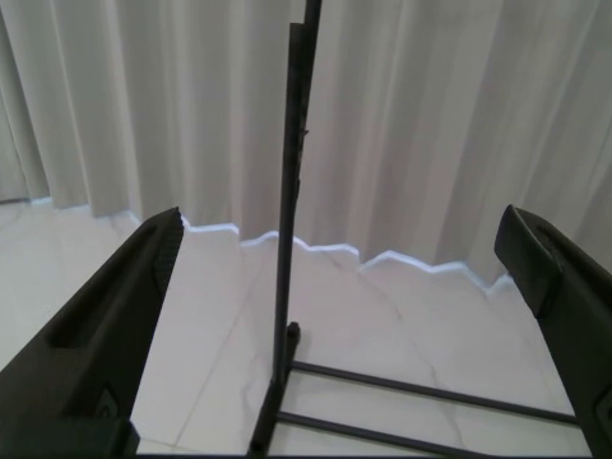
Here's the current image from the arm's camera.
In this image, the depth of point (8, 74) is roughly 51.6 in.
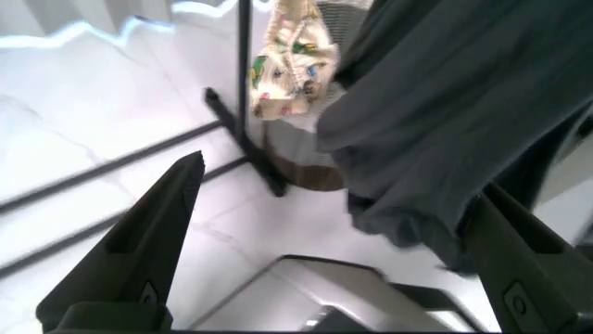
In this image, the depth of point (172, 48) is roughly 40.6 in.
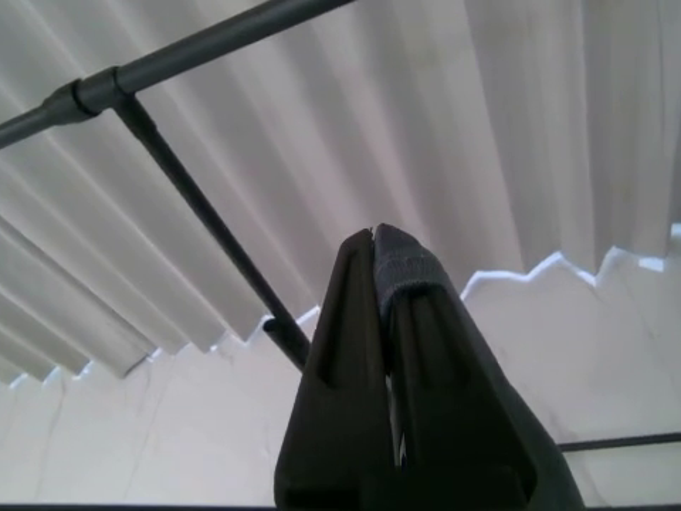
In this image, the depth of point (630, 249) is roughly 53.1 in.
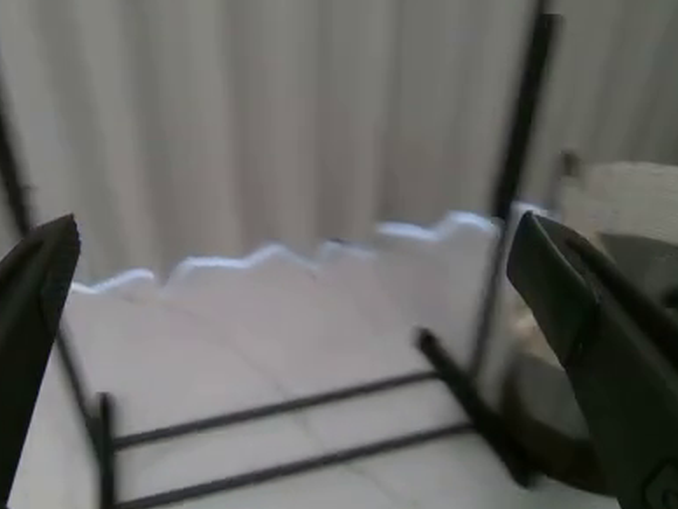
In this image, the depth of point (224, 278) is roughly 60.5 in.
